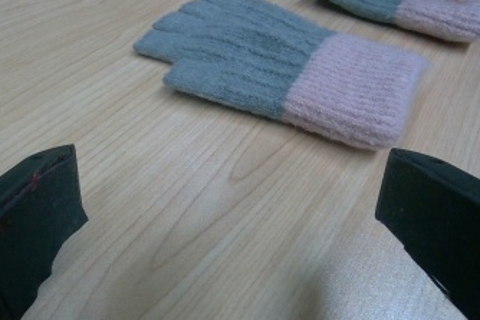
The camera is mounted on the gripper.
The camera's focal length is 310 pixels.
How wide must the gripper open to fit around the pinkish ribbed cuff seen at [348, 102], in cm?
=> Roughly 5.2cm.
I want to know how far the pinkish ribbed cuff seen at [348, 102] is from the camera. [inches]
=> 5.8in.
